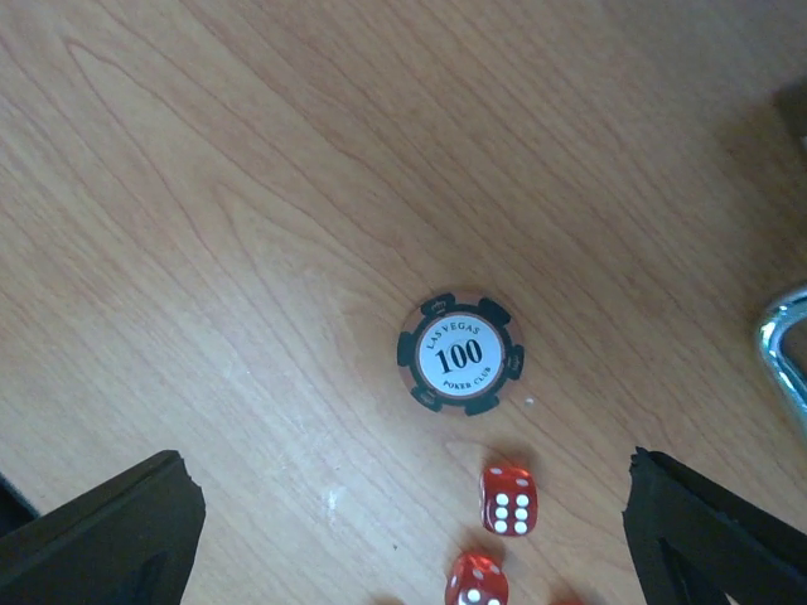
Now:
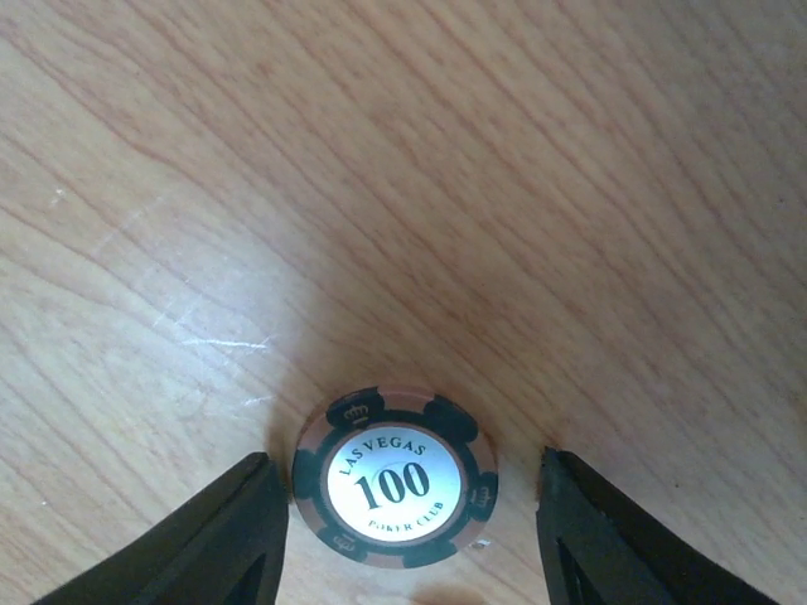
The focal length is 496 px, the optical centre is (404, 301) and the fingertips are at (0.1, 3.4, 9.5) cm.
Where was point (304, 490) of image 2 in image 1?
[404, 360]
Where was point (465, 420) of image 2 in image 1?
[503, 310]
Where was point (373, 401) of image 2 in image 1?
[449, 299]
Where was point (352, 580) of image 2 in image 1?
[442, 430]
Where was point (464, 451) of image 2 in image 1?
[503, 331]
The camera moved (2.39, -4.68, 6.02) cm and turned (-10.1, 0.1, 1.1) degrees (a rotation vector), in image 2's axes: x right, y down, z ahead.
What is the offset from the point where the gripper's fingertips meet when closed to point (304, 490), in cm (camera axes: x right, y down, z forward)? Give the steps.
In image 1: (404, 360)
Lens distortion: small
Corrected for the turn = (404, 360) rotated by (10.1, -0.1, -1.1) degrees = (403, 272)
Disparity in y = 272 - 490 = -218 px
Pixels from centre = 272 - 301 = -29 px
Depth = (focal length * move down - pixels from centre * move ahead) / disparity = (496 * (-4.68) - (-29) * 6.02) / (-218) = (-2321.28 - (-174.58)) / (-218) = -2146.7 / (-218) = 9.8 cm
Right of the camera = (x - centre x) * depth / focal length = (304 - 404) * 9.8 / 496 = -2.0 cm
Down from the camera = (y - centre y) * depth / focal length = (490 - 301) * 9.8 / 496 = 3.7 cm
Offset = (right, down, depth) - fingertips = (-2.0, 3.7, 9.8) - (0.1, 3.4, 9.5) = (-2.1, 0.3, 0.3) cm
Is that point where the fingertips would close? maybe
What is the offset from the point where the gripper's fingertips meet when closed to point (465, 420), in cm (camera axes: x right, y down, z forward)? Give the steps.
In image 1: (503, 310)
Lens distortion: small
Corrected for the turn = (503, 310) rotated by (10.1, -0.1, -1.1) degrees = (503, 220)
Disparity in y = 220 - 420 = -200 px
Pixels from centre = 220 - 301 = -81 px
Depth = (focal length * move down - pixels from centre * move ahead) / disparity = (496 * (-4.68) - (-81) * 6.02) / (-200) = (-2321.28 - (-487.62)) / (-200) = -1833.66 / (-200) = 9.2 cm
Right of the camera = (x - centre x) * depth / focal length = (465 - 404) * 9.2 / 496 = 1.1 cm
Down from the camera = (y - centre y) * depth / focal length = (420 - 301) * 9.2 / 496 = 2.2 cm
Offset = (right, down, depth) - fingertips = (1.1, 2.2, 9.2) - (0.1, 3.4, 9.5) = (1.0, -1.2, -0.3) cm
Is that point where the fingertips would close? maybe
